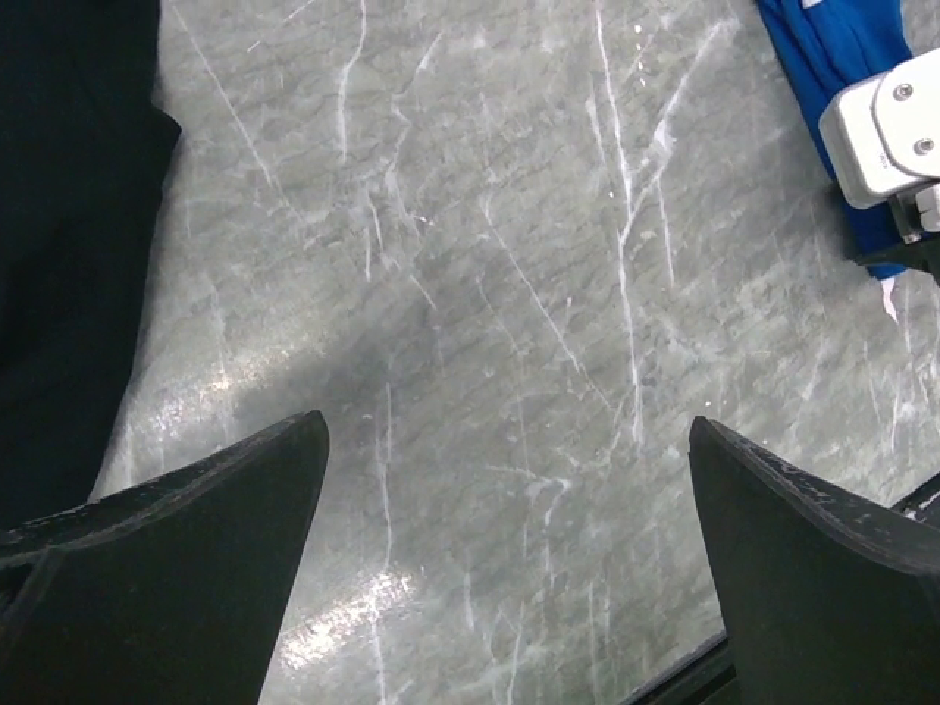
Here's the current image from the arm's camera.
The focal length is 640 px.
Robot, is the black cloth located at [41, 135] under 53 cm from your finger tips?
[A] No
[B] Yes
[B]
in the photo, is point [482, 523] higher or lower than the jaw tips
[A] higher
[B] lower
[B]
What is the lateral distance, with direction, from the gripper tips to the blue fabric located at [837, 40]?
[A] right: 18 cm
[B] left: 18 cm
[A]
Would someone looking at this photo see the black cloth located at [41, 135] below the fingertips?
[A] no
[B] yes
[A]
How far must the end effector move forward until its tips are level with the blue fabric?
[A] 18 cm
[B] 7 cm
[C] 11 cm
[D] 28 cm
[D]
